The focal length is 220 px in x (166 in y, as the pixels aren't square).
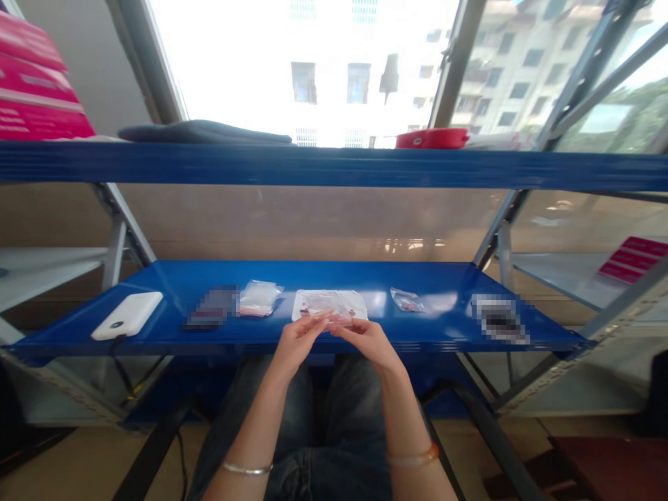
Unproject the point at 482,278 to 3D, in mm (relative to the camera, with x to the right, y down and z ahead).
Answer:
(531, 132, 799)

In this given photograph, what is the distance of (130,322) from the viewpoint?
1.433 ft

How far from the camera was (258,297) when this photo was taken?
517mm

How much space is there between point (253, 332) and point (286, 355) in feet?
0.721

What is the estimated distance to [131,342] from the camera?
1.390ft

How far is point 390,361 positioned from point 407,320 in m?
0.766

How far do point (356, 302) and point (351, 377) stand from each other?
0.215 meters

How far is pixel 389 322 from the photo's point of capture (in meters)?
1.006

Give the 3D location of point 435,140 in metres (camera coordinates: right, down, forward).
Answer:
(0.117, -0.169, 0.261)

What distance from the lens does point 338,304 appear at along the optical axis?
1.770 feet

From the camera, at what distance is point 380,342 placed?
1.091ft

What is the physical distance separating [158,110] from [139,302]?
756mm

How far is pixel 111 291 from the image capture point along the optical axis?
0.605 meters

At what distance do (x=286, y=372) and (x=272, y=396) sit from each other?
1.45 inches

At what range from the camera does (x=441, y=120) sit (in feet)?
2.381

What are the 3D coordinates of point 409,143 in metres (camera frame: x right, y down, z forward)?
(0.096, -0.181, 0.285)

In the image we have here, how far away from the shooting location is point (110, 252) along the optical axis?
0.620 m
